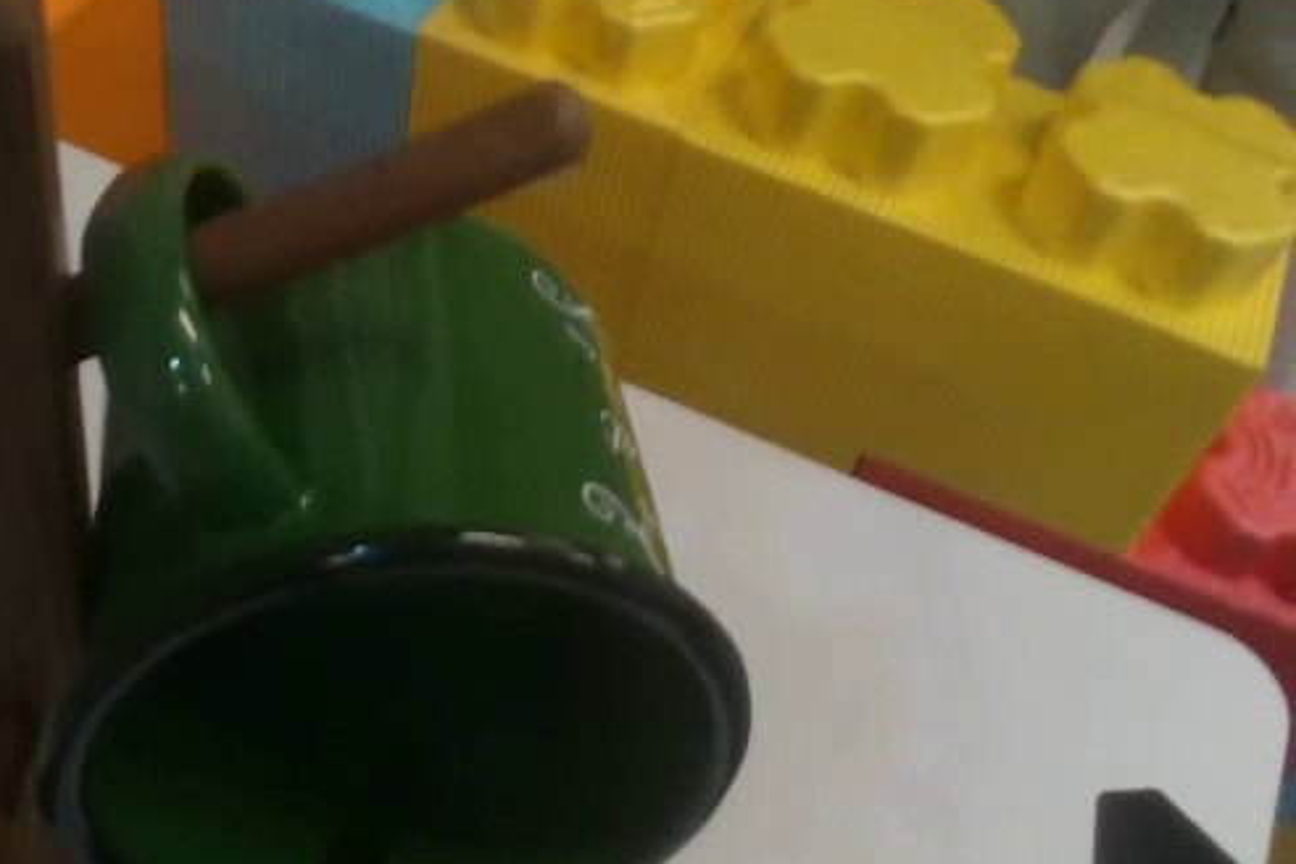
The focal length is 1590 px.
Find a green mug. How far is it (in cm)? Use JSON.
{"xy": [391, 622], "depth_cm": 24.8}
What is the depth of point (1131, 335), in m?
0.78
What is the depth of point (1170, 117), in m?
0.80
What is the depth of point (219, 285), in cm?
18.4
